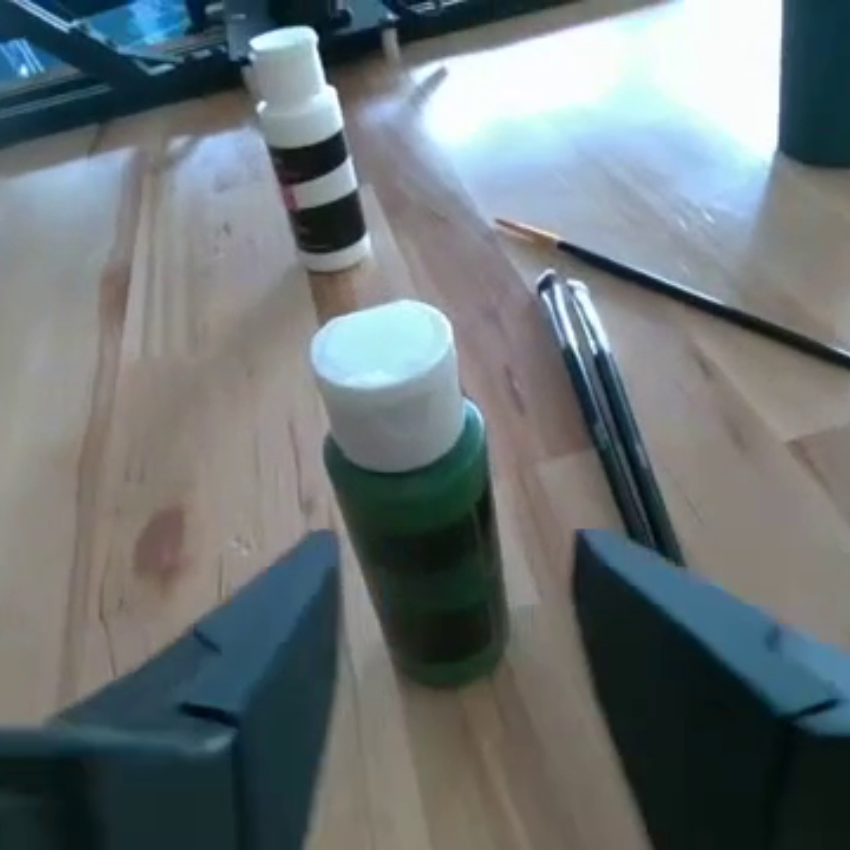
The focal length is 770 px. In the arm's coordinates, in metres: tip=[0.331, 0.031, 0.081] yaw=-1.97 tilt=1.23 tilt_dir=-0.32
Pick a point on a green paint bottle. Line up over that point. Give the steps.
Green paint bottle: pixel (419, 511)
Going straight down, the gripper lands at: (537, 821)
Offset right in the picture: about -0.012 m
Offset up in the picture: about 0.032 m
Picture right, in the arm's axes = (cos(yaw), sin(yaw)) = (cos(-1.97), sin(-1.97)) = (-0.389, -0.921)
Picture up, in the arm's axes = (-sin(yaw), cos(yaw)) = (0.921, -0.389)
Move = offset right * picture right + offset up * picture up = -0.012 * (-0.389, -0.921) + 0.032 * (0.921, -0.389) = (0.034, -0.001) m
Target = tip + move = (0.331, 0.031) + (0.034, -0.001) = (0.365, 0.030) m
Length of the move = sqrt(0.034^2 + (-0.001)^2) = 0.034 m
Lined up before moving (within 0.02 m)? 0.034 >= 0.02, so no
